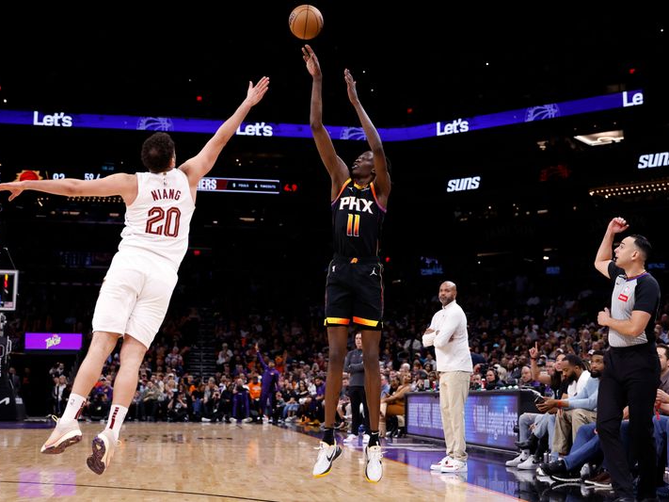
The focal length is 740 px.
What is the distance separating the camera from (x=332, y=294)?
5.83m

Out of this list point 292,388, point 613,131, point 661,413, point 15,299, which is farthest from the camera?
point 613,131

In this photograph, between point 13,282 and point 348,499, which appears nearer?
point 348,499

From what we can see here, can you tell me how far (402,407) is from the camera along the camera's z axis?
15.1 metres

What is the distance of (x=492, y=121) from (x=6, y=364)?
19.5 m

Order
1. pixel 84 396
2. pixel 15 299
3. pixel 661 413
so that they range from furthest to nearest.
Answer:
pixel 15 299
pixel 661 413
pixel 84 396

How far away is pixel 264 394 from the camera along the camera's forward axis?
22.7m

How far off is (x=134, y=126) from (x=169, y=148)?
86.9ft

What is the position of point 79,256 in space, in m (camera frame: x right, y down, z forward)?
(-10.89, 0.24, 31.72)

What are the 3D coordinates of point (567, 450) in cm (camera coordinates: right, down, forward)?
(271, 232, 864)

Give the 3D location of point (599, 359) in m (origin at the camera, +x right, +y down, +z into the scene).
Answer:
(2.79, 1.14, 7.82)

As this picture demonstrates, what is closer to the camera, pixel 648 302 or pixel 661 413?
pixel 648 302

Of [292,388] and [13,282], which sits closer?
[13,282]

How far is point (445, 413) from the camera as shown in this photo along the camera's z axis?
8934 millimetres

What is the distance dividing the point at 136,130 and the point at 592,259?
18.6 m

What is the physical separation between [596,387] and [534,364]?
2520mm

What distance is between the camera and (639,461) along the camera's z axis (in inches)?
243

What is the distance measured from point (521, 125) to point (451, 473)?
882 inches

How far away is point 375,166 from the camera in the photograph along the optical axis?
231 inches

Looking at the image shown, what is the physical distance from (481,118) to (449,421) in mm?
22216

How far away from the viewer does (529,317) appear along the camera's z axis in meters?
25.7

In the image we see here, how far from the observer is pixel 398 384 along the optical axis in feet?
51.8

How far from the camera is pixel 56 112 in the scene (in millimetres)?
29699
